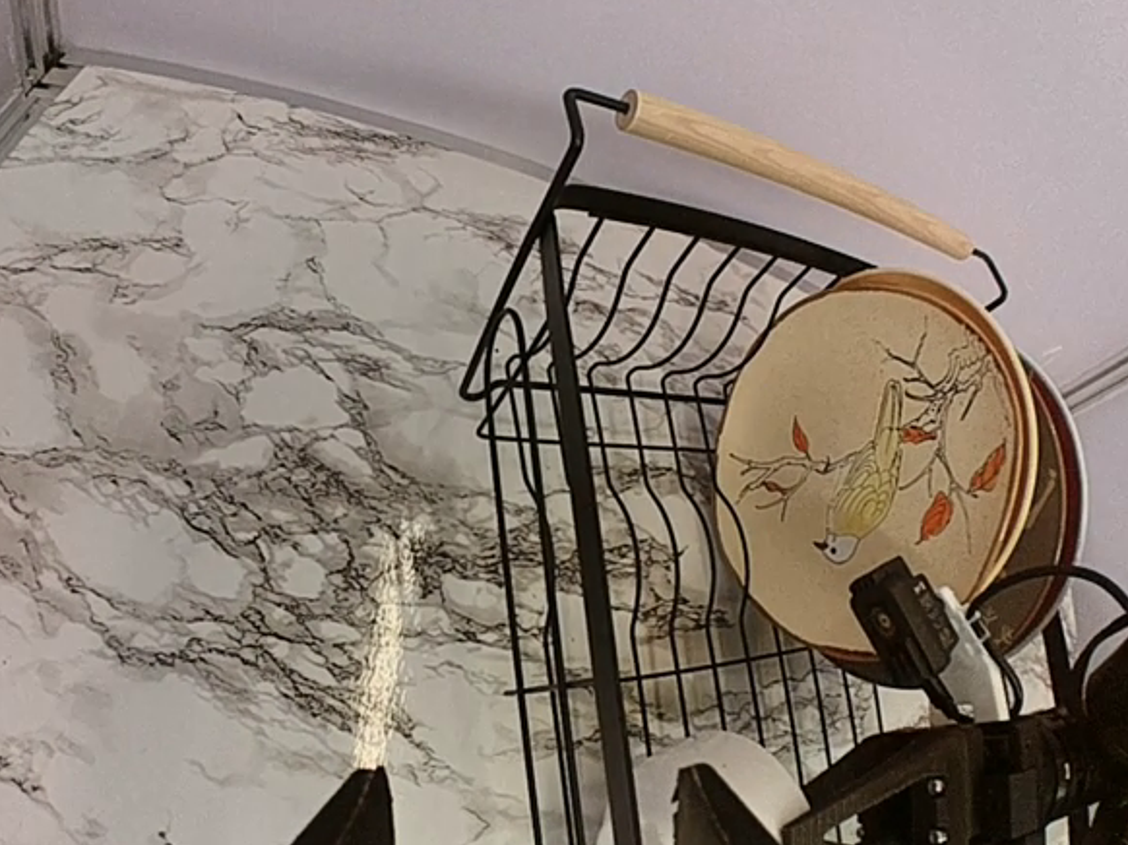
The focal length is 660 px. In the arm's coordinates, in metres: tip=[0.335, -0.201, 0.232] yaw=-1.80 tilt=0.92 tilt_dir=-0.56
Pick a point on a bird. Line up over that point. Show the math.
Bird: at (855, 468)
Spot straight below the gripper: (351, 758)
Error right in the picture ≈ 0.225 m
Error up in the picture ≈ 0.134 m
Picture right, in the arm's axes = (cos(yaw), sin(yaw)) = (cos(-1.80), sin(-1.80)) = (-0.227, -0.974)
Picture up, in the arm's axes = (-sin(yaw), cos(yaw)) = (0.974, -0.227)
Move = error right · picture right + error up · picture up = 0.225 · (-0.227, -0.974) + 0.134 · (0.974, -0.227) = (0.079, -0.250) m
Goal = tip + move = (0.335, -0.201) + (0.079, -0.250) = (0.414, -0.451) m
Distance to move = √(0.079² + (-0.250)²) = 0.262 m
Already lined up (within 0.02 m)? 0.262 ≥ 0.02, so no
